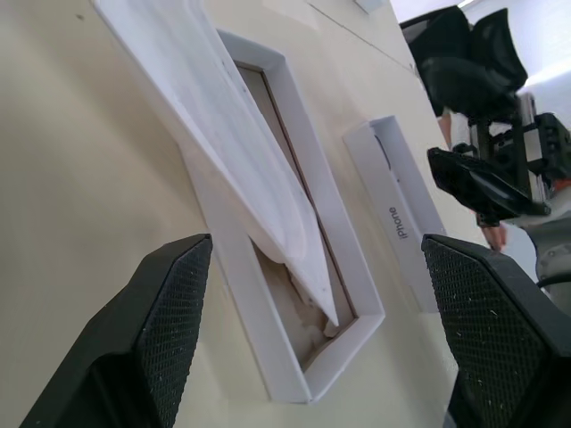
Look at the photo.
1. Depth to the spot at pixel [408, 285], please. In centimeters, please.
31.5 centimeters
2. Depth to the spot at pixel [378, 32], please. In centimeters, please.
56.0 centimeters
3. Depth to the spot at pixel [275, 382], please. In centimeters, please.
14.8 centimeters
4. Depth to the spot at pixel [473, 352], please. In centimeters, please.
7.7 centimeters
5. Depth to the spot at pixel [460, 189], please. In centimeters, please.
20.1 centimeters
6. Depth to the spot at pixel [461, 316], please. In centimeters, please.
8.2 centimeters
